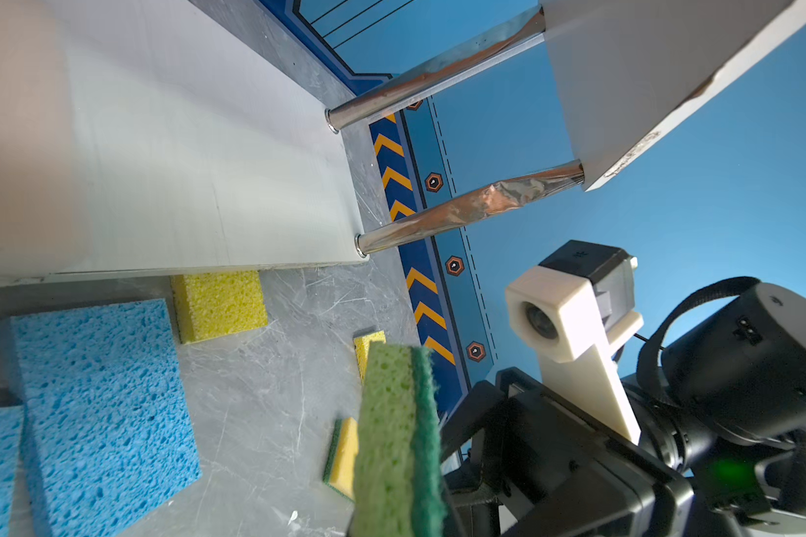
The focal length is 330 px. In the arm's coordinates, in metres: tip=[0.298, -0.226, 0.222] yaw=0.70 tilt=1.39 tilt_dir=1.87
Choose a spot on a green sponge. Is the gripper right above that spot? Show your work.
Green sponge: at (397, 473)
Spot straight below the gripper: (12, 506)
Offset right in the image ~ -0.020 m, ignoring height (the point only appears right of the landing spot because of the viewpoint)
Offset up in the image ~ -0.005 m, ignoring height (the point only appears above the landing spot because of the viewpoint)
Image right, in the arm's axes = (cos(yaw), sin(yaw)) = (cos(0.70), sin(0.70)) = (0.765, 0.644)
Image up, in the arm's axes = (-sin(yaw), cos(yaw)) = (-0.644, 0.765)
Move = offset right * image right + offset up * image up = -0.020 * (0.765, 0.644) + (-0.005) * (-0.644, 0.765) = (-0.012, -0.017) m
New position = tip + move = (0.298, -0.226) + (-0.012, -0.017) = (0.286, -0.243) m
Length of the move = sqrt((-0.012)**2 + (-0.017)**2) = 0.021 m
Lined up (within 0.02 m)? 0.021 >= 0.02, so no
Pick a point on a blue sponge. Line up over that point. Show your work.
Blue sponge: at (94, 377)
Spot straight below the gripper: (12, 506)
Offset right in the image ~ -0.003 m
Offset up in the image ~ 0.057 m
Image right, in the arm's axes = (cos(yaw), sin(yaw)) = (cos(0.70), sin(0.70)) = (0.765, 0.644)
Image up, in the arm's axes = (-sin(yaw), cos(yaw)) = (-0.644, 0.765)
Move = offset right * image right + offset up * image up = -0.003 * (0.765, 0.644) + 0.057 * (-0.644, 0.765) = (-0.039, 0.042) m
New position = tip + move = (0.298, -0.226) + (-0.039, 0.042) = (0.259, -0.184) m
Length of the move = sqrt((-0.039)**2 + 0.042**2) = 0.057 m
Lined up before the move (within 0.02 m)? 0.057 >= 0.02, so no
